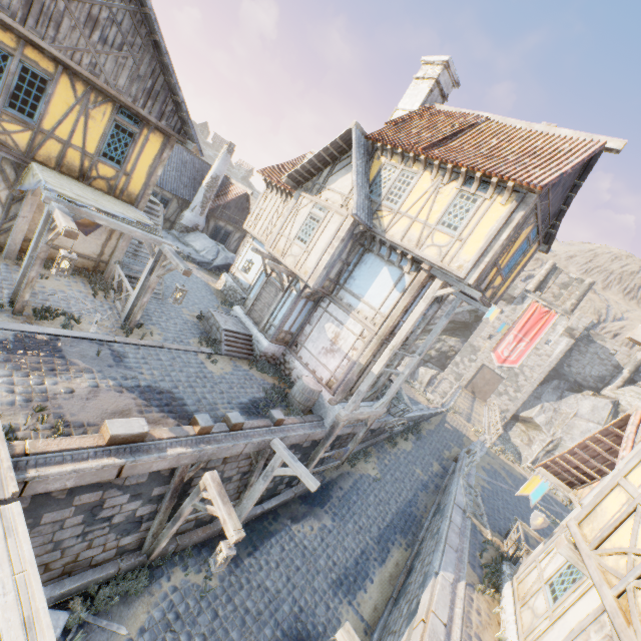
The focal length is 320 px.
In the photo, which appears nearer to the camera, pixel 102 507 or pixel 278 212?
pixel 102 507

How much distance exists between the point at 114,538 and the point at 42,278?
7945 mm

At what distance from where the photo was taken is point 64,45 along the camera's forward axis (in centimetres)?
841

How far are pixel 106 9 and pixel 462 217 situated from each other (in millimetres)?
11456

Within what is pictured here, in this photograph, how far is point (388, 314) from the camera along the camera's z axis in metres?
11.6

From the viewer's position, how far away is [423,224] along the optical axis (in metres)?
10.8

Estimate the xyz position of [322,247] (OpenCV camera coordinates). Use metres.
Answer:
(0.06, -2.85, 12.56)

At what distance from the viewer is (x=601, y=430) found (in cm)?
802

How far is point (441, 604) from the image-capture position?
24.4 feet

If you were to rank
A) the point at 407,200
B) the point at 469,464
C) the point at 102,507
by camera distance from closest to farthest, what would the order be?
the point at 102,507 → the point at 407,200 → the point at 469,464

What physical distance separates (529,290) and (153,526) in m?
43.8

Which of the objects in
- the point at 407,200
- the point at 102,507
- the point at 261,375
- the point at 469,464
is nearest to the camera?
the point at 102,507

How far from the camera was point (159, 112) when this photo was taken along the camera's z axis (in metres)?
10.4

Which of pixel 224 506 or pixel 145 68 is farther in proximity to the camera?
pixel 145 68

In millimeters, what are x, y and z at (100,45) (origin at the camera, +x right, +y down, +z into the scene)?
(-6045, -7559, 8812)

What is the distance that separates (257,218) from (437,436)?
17.7 m

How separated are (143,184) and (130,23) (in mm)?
4382

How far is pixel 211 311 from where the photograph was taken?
13445mm

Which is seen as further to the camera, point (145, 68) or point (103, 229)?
point (103, 229)

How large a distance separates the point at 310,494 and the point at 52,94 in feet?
50.5

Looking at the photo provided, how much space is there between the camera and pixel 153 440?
6941mm

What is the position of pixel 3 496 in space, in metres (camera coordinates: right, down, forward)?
(-4.45, 2.47, 4.50)

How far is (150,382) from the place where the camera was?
28.6 feet
